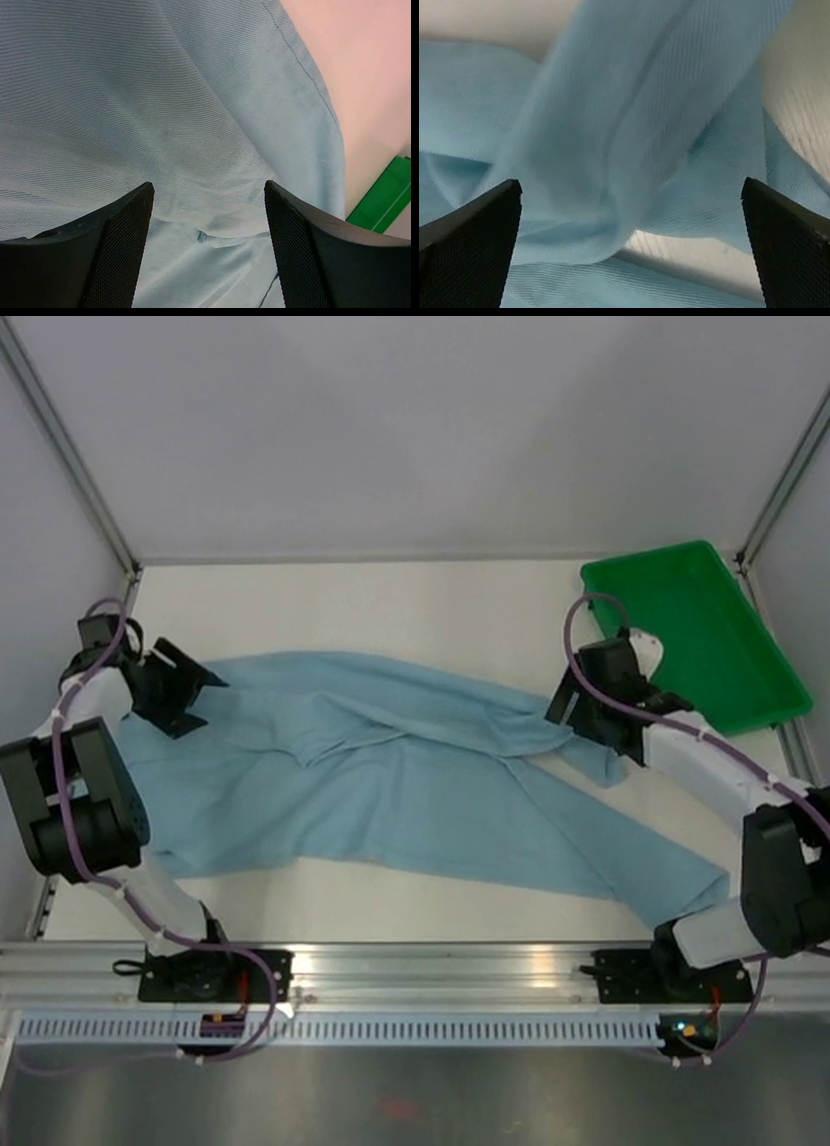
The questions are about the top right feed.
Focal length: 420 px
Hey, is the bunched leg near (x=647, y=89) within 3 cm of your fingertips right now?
No.
